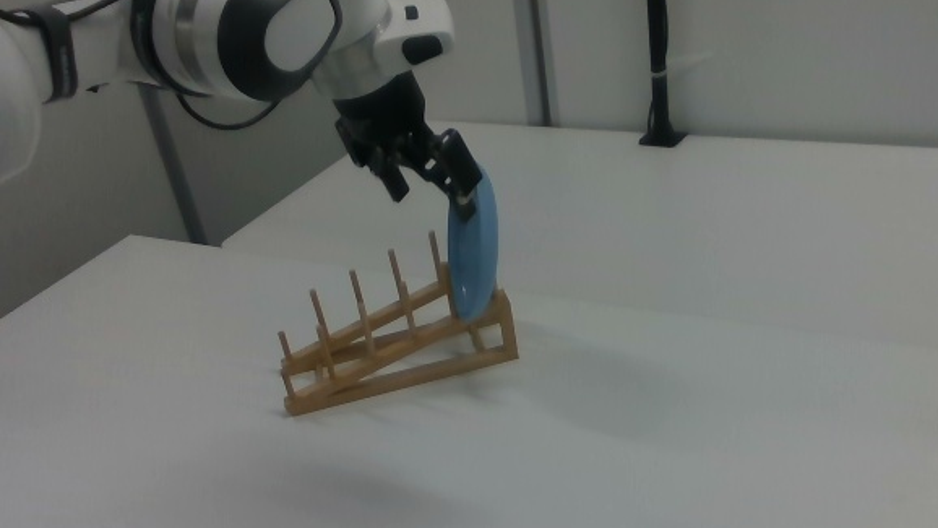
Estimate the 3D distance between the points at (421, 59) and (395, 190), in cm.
19.5
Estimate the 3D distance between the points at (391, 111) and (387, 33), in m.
0.07
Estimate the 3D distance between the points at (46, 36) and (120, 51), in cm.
6.6
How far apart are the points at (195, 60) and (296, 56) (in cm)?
7.2
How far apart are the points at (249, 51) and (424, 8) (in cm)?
18.6
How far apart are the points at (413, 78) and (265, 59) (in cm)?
18.5
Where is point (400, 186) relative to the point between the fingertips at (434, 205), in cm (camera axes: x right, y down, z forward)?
-3.6, -2.2, 1.6
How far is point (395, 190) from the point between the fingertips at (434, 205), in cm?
4.6
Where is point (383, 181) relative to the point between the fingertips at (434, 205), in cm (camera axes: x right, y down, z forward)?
-5.0, -2.4, -0.4
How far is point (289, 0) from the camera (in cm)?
70.5
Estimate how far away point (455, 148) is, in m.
0.88
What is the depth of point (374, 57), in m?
0.81
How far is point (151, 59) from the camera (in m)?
0.75
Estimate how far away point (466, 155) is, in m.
0.89
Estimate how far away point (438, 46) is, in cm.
81.9
